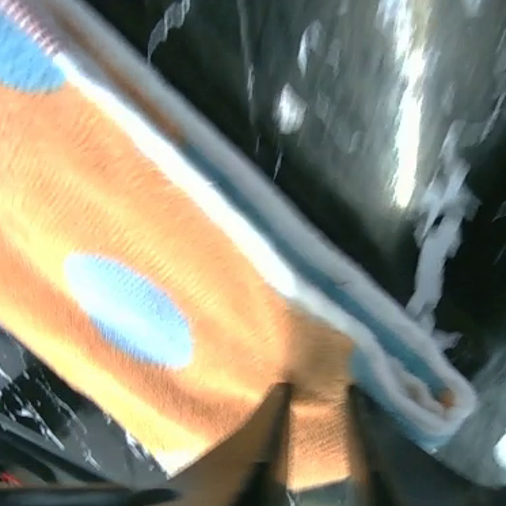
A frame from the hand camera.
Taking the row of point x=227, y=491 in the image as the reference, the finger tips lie above it.
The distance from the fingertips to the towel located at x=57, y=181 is 0.089 m.
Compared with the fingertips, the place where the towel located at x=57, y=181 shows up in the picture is higher.
